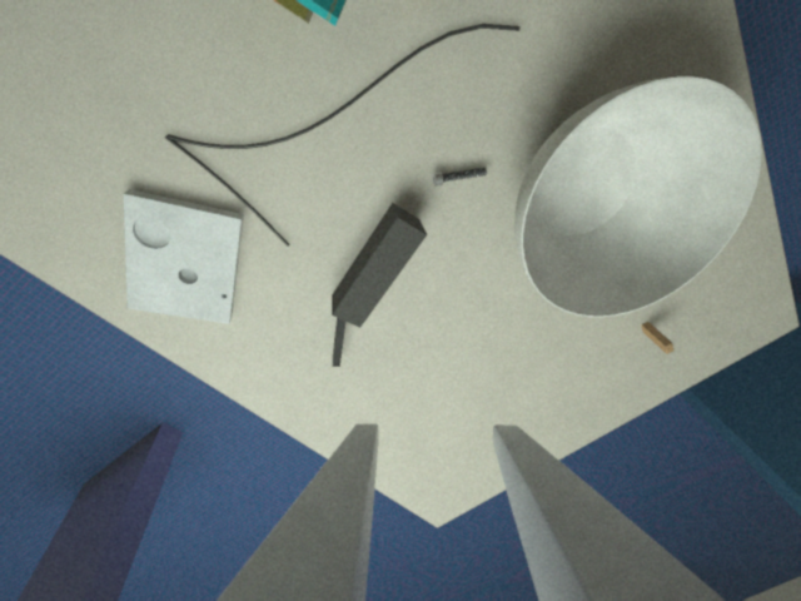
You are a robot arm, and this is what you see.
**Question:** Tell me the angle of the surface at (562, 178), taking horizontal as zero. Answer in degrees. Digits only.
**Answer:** 0

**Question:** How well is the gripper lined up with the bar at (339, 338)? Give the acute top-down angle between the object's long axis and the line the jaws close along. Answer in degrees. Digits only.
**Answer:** 80

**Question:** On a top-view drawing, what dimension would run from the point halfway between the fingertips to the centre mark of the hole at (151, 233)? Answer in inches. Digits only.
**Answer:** 9

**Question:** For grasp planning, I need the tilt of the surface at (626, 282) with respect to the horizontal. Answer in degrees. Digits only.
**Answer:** 68

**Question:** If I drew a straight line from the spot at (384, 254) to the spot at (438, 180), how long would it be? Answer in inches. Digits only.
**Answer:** 4

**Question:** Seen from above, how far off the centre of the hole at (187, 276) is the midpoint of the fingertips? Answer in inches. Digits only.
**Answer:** 9

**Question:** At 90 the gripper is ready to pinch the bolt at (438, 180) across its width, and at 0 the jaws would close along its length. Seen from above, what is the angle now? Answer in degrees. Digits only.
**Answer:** 6

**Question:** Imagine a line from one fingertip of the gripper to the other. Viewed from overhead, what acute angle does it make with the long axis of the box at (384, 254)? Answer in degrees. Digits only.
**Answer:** 56

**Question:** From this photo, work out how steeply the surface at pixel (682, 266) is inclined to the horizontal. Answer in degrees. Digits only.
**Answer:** 78

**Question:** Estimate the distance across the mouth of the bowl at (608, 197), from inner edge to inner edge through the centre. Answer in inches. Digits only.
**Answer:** 9

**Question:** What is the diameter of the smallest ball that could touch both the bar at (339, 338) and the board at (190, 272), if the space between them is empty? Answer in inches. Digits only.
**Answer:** 5

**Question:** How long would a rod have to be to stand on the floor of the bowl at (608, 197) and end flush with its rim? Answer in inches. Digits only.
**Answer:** 4

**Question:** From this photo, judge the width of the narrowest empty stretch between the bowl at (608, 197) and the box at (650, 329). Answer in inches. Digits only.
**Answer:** 6

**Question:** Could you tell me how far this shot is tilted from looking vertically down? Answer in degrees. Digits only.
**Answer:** 33

